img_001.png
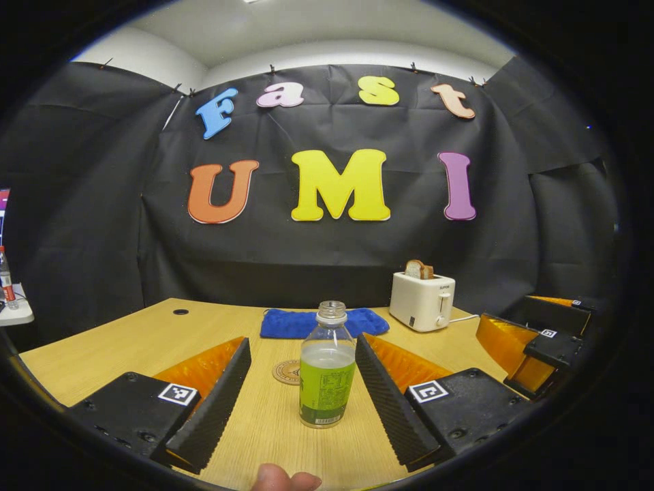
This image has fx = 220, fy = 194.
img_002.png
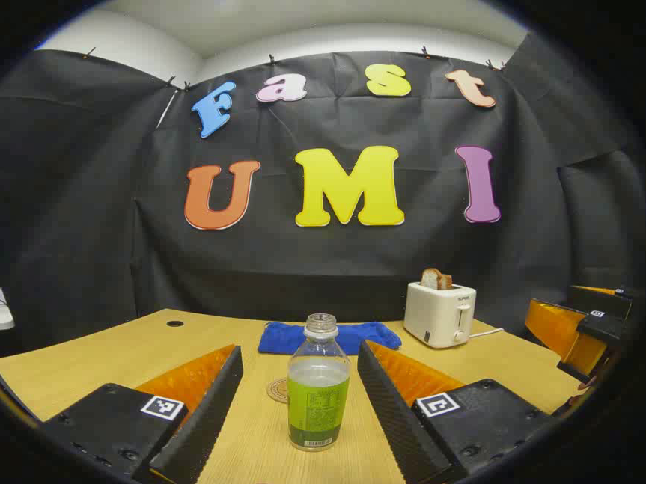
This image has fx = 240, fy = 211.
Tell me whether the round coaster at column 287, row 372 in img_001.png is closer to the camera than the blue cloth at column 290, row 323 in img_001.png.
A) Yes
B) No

A

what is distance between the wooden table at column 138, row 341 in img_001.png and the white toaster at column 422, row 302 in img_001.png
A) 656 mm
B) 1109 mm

A

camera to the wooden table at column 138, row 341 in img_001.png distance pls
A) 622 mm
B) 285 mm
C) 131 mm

B

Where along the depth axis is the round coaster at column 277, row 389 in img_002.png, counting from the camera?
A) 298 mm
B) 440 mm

A

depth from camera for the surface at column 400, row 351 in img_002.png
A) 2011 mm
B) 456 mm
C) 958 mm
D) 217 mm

B

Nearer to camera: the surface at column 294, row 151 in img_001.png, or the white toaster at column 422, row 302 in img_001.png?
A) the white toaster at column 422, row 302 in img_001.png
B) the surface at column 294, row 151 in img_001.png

A

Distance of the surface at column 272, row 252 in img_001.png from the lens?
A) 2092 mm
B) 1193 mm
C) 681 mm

C

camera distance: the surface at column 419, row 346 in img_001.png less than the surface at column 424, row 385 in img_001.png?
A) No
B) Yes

A

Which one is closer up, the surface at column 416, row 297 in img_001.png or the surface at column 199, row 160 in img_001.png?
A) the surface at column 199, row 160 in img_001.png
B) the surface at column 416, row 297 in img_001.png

B

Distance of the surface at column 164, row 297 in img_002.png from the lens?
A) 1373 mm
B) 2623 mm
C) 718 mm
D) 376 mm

C

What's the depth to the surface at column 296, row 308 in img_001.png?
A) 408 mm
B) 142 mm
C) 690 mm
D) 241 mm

C

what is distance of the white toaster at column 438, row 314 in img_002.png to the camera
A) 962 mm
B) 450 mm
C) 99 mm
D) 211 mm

B

